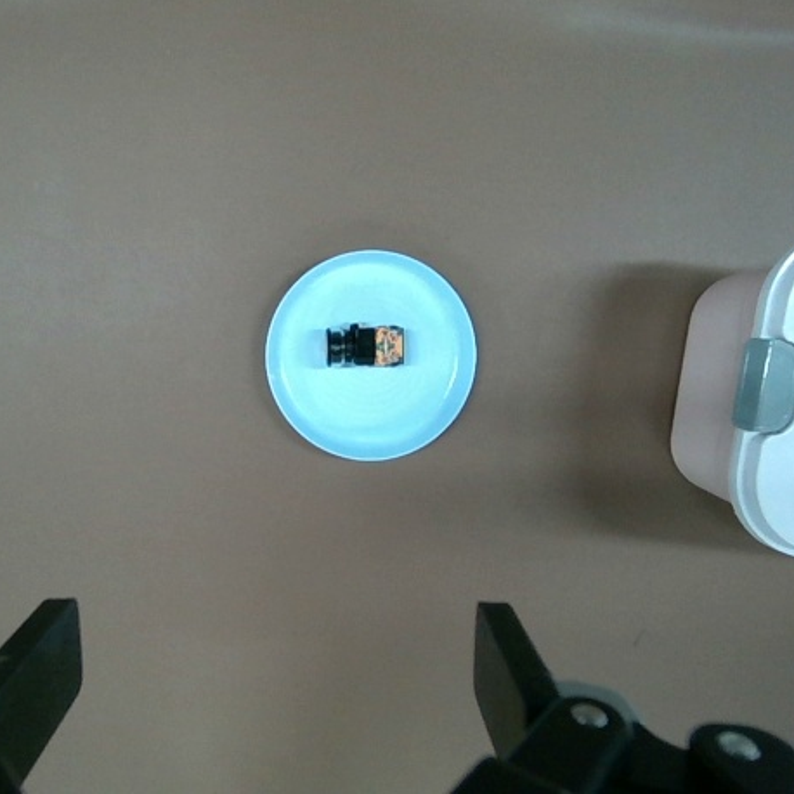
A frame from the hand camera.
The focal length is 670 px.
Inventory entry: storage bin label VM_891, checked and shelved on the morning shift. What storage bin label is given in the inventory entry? VM_891
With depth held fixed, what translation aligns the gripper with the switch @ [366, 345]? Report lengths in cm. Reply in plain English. 5.1 centimetres to the right and 5.9 centimetres up, then it's aligned.
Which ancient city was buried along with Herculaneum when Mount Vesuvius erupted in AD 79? The city of Pompeii was buried in that eruption.
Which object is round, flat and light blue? A plate or shallow dish
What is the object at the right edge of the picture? It is a pale container with a white lid and a grey clip.
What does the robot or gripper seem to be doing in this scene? It seems to be picking up or placing a small item at the middle of the scene.
